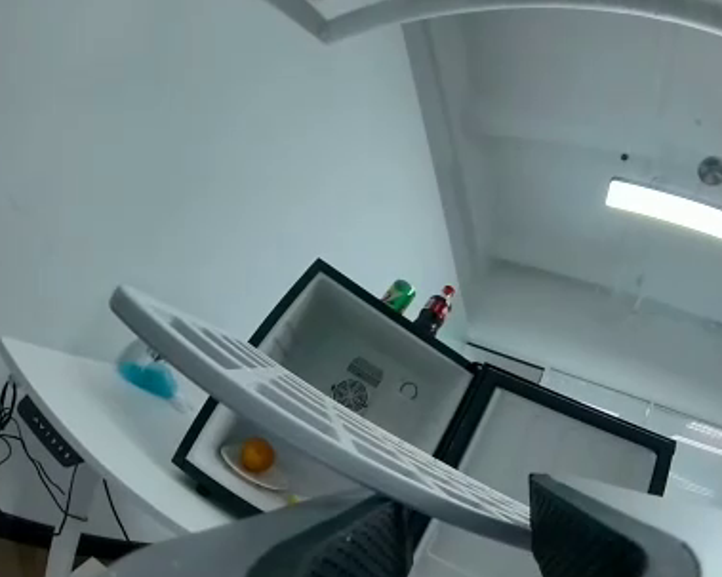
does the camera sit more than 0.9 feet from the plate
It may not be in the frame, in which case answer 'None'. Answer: yes
